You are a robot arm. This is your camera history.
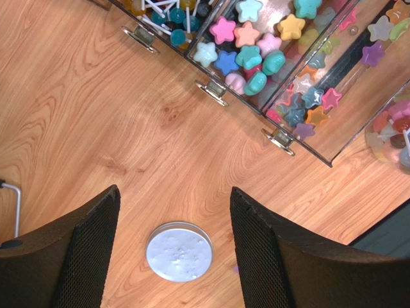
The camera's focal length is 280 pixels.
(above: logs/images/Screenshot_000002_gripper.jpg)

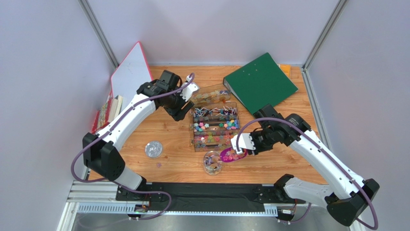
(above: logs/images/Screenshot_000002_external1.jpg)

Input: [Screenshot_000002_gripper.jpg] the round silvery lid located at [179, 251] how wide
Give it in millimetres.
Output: about 82 mm
